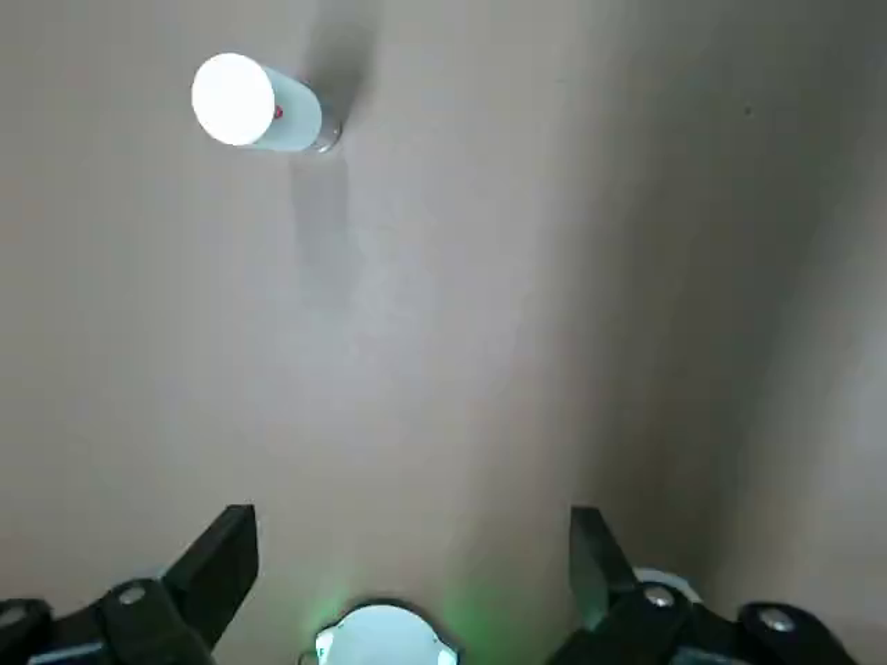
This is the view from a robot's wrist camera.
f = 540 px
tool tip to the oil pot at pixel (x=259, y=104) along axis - 238 millimetres
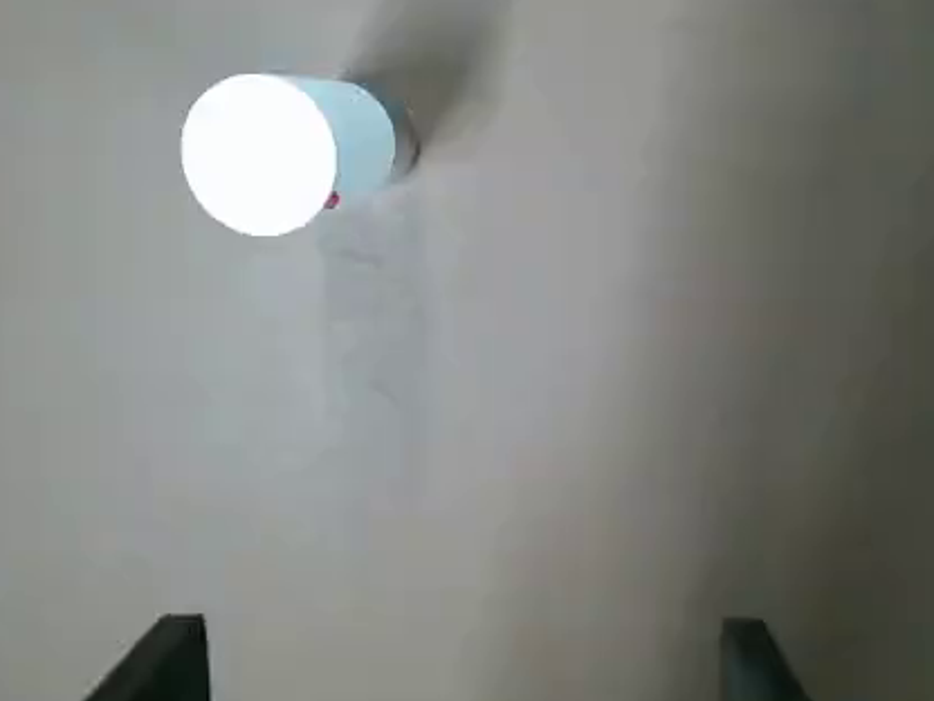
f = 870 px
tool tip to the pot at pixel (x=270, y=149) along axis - 179 millimetres
